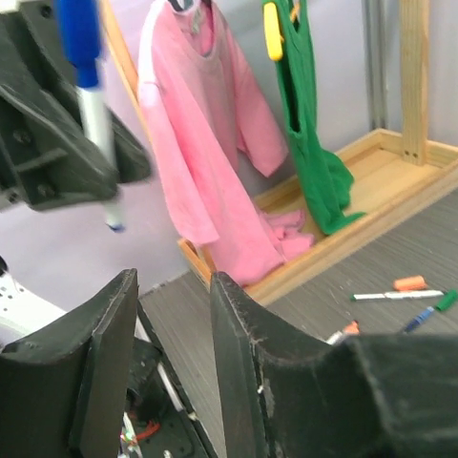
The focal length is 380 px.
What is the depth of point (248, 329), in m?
0.085
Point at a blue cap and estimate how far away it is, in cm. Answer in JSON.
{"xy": [73, 23], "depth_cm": 12.5}
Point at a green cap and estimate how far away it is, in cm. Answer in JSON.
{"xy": [451, 296], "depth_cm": 54.7}
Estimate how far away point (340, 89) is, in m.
0.836
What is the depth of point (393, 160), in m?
0.843
